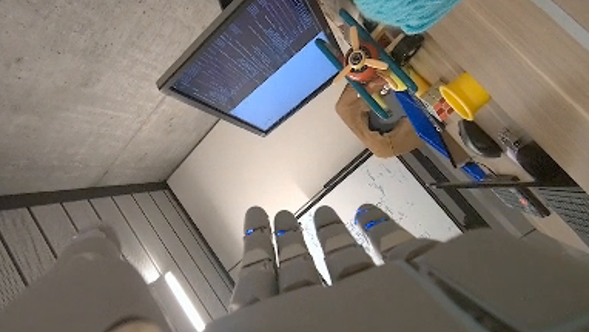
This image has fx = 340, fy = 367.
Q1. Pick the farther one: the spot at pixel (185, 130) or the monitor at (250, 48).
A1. spot at pixel (185, 130)

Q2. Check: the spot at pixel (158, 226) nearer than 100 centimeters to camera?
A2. No

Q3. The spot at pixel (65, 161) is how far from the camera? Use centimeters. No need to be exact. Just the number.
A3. 160

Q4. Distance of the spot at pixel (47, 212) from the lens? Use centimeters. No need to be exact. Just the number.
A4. 157

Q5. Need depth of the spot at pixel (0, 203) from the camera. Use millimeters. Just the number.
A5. 1382

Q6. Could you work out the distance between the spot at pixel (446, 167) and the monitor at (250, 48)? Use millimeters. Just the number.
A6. 1532

